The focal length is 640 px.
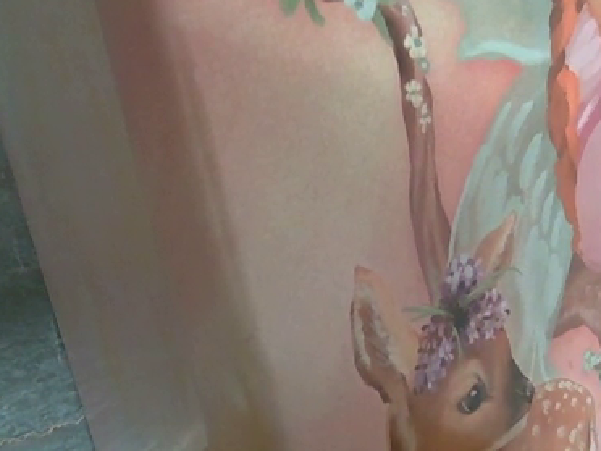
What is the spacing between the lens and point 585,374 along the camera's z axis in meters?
0.093

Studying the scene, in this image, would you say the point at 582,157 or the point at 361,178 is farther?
the point at 582,157

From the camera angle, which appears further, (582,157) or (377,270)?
(582,157)

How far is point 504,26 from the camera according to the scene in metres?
0.079

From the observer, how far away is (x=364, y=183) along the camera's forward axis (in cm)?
6.8

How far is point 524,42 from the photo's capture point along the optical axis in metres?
0.081

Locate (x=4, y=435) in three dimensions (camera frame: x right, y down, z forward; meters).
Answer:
(-0.058, 0.041, 0.126)

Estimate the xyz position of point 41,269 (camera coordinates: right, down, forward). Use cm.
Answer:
(-5.1, 0.9, 12.8)

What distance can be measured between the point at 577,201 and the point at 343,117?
4.4 centimetres

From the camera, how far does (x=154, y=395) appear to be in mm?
93

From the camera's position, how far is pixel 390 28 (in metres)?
0.069

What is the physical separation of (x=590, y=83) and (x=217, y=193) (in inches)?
2.44

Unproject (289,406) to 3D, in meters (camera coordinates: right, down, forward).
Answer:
(-0.001, 0.018, 0.063)

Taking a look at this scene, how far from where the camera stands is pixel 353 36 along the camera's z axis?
6.6cm

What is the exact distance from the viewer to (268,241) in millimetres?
62

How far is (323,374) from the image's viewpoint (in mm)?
65

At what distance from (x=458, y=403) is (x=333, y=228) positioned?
0.095 ft

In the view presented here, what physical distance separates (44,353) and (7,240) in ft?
0.078
